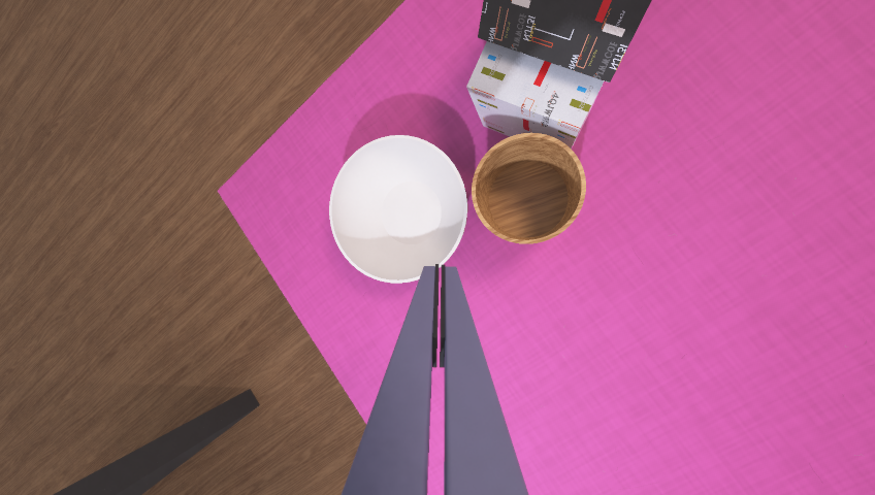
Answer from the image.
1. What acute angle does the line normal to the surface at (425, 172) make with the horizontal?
Around 49 deg.
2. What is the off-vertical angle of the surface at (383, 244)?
Around 50 deg.
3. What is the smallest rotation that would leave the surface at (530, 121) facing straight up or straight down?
Around 90 deg.
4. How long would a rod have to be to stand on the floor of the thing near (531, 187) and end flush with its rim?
Around 65 millimeters.
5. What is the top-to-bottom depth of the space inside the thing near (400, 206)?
Around 38 millimeters.
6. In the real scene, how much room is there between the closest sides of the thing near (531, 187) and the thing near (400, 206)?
Around 9 millimeters.
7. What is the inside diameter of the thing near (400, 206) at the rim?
Around 113 millimeters.
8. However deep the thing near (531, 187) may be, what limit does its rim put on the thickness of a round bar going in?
Around 65 millimeters.
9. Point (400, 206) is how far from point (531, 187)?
Around 116 millimeters.
